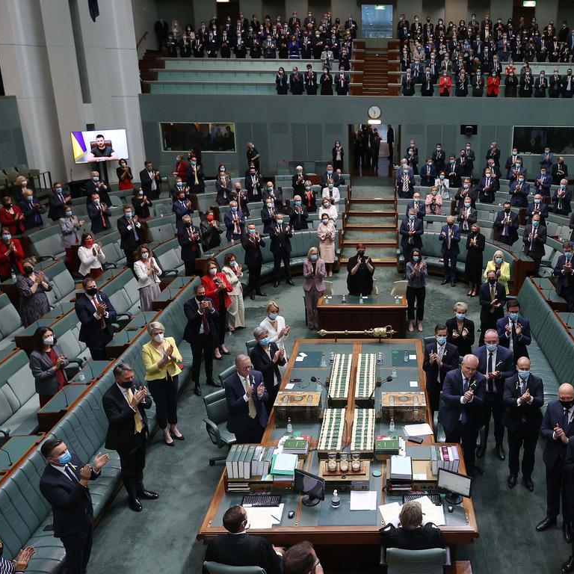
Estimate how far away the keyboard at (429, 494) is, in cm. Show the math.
Opposite edges: (402, 495), (442, 499)
Actual span ≈ 41.3 cm
Span in pixels = √((442 - 402)² + (499 - 495)²) = 40 px
Focal length ≈ 620 px
Depth = focal length × actual span / span in pixels = 620 × 41.3 / 40 = 640.1 cm
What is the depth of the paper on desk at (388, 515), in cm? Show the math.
Opposite edges: (378, 507), (402, 507)
Actual span ≈ 23.9 cm
Span in pixels = 402 - 378 = 24 px
Depth = focal length × actual span / span in pixels = 620 × 23.9 / 24 = 617.4 cm
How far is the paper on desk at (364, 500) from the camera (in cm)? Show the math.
Opposite edges: (349, 500), (377, 500)
Actual span ≈ 28.2 cm
Span in pixels = 377 - 349 = 28 px
Depth = focal length × actual span / span in pixels = 620 × 28.2 / 28 = 624.4 cm
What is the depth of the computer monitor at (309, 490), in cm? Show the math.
Opposite edges: (307, 471), (307, 506)
Actual span ≈ 34.9 cm
Span in pixels = 506 - 471 = 35 px
Depth = focal length × actual span / span in pixels = 620 × 34.9 / 35 = 618.2 cm
